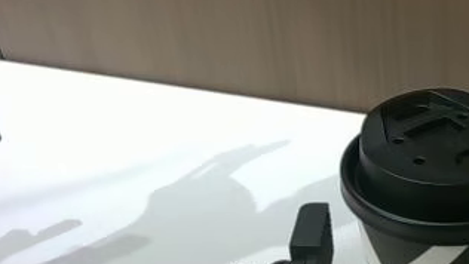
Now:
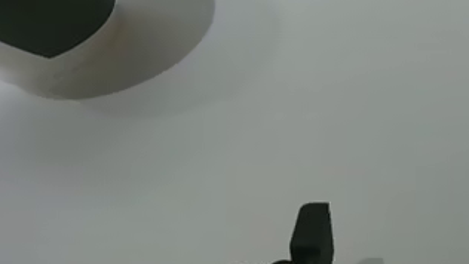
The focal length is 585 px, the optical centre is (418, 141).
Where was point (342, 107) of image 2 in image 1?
out of view
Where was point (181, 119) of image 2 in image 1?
out of view
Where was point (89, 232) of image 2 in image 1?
out of view
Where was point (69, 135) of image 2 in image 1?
out of view
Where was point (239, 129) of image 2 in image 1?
out of view
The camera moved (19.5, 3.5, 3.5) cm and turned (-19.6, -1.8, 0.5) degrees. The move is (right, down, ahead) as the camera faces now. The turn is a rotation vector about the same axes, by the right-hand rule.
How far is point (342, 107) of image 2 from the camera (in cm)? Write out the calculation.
In image 1: out of view, so can't triangulate
Depth by eye ~ 24.1 cm
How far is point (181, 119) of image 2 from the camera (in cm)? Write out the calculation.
In image 1: out of view, so can't triangulate
Depth by eye ~ 24.0 cm
